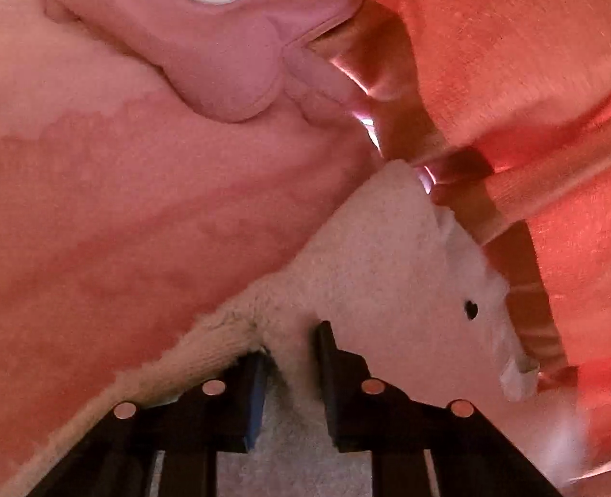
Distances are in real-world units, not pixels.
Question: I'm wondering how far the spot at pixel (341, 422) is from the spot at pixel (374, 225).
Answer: 12.6 cm

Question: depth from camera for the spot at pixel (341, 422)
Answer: 6.7 cm

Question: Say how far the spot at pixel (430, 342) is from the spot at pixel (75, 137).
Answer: 26.3 cm

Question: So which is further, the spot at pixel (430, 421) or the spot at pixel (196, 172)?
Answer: the spot at pixel (196, 172)

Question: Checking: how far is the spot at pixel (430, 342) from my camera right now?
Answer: 18.1 cm

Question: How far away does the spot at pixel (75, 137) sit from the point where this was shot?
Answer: 12.8 cm

